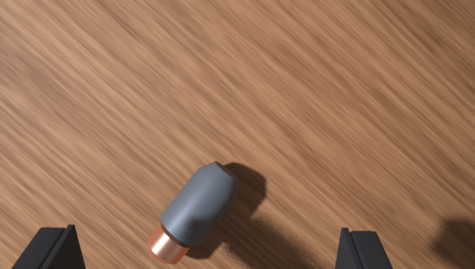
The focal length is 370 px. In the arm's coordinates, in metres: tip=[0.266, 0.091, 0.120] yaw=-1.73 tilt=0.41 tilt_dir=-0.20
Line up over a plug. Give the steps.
Plug: pixel (193, 212)
Spot straight below the gripper: (215, 211)
Error right in the image ≈ -0.009 m
Error up in the image ≈ 0.000 m
Image right, in the arm's axes = (cos(yaw), sin(yaw)) = (cos(-1.73), sin(-1.73)) = (-0.159, -0.987)
Image up, in the arm's axes = (-sin(yaw), cos(yaw)) = (0.987, -0.159)
Move = error right × image right + error up × image up = -0.009 × (-0.159, -0.987) + 0.000 × (0.987, -0.159) = (0.001, 0.009) m
New position = tip + move = (0.266, 0.091) + (0.001, 0.009) = (0.267, 0.100) m
Distance to move = √(0.001² + 0.009²) = 0.009 m
Already lined up (within 0.02 m)? 0.009 < 0.02, so yes
